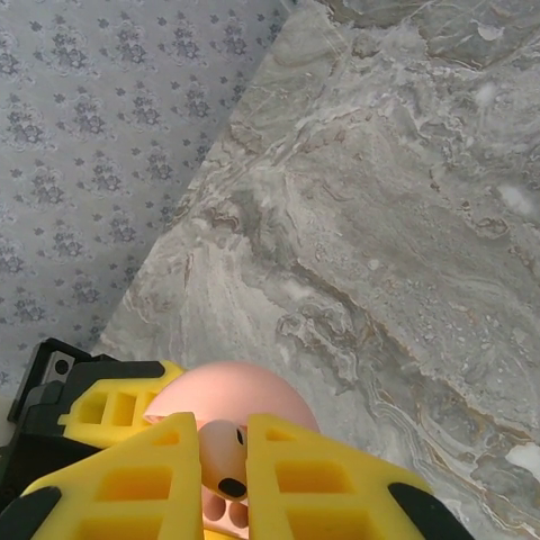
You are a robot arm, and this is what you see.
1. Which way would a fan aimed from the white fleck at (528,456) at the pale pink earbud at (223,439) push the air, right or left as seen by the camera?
Left.
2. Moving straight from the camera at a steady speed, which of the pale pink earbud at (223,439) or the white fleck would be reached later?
The white fleck.
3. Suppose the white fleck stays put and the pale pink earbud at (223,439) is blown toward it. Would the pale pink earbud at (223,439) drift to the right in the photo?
Yes.
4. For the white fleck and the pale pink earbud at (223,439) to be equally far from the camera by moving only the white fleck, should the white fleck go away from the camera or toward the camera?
Toward the camera.
